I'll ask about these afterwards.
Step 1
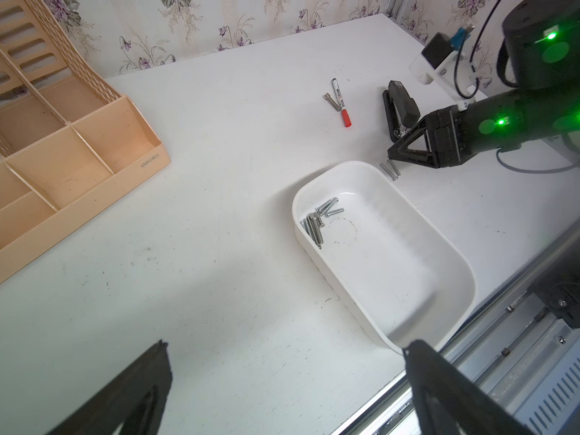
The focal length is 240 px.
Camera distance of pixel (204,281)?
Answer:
around 343 millimetres
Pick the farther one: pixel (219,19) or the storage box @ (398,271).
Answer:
pixel (219,19)
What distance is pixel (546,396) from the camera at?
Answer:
around 311 millimetres
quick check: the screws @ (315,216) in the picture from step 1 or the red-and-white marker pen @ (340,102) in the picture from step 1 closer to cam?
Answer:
the screws
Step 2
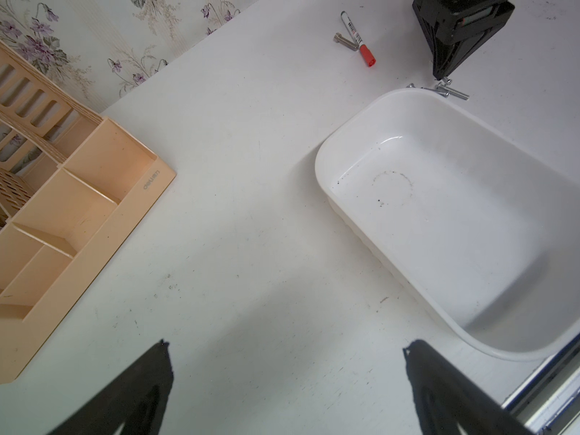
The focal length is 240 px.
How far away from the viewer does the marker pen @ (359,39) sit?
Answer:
around 404 millimetres
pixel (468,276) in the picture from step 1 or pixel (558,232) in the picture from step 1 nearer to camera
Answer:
pixel (468,276) in the picture from step 1
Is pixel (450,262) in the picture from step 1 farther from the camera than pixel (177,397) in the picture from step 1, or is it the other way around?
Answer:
pixel (450,262) in the picture from step 1
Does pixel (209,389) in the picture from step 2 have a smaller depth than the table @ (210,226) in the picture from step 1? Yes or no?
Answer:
yes
